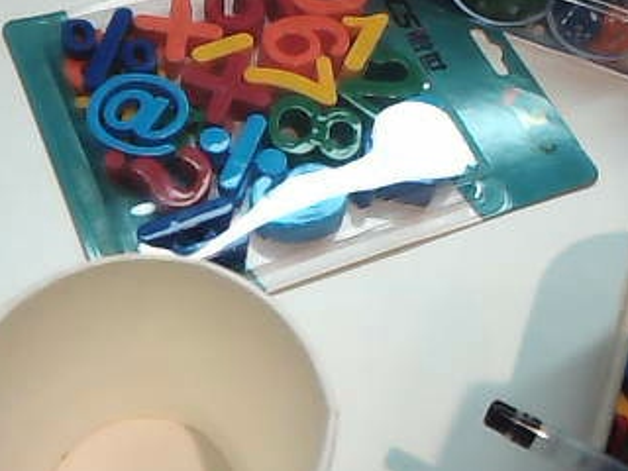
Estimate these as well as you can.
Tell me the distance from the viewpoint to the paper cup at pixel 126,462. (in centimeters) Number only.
24.4
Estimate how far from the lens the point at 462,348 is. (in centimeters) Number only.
28.2
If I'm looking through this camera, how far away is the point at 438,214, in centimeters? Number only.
30.4
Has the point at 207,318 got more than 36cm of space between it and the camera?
no
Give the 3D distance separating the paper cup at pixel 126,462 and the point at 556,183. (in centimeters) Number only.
17.5
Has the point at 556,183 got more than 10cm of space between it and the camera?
yes
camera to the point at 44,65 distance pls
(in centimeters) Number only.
30.6
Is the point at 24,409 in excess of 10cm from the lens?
yes
